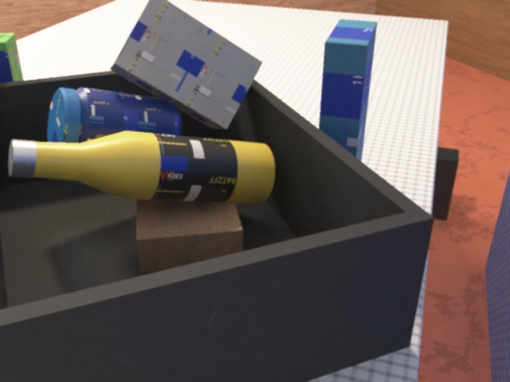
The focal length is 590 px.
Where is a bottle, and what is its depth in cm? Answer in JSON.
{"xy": [154, 166], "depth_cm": 50.3}
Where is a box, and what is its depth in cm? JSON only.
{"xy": [185, 232], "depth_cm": 52.6}
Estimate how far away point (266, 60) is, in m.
1.114
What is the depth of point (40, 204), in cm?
63.8
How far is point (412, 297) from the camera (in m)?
0.435
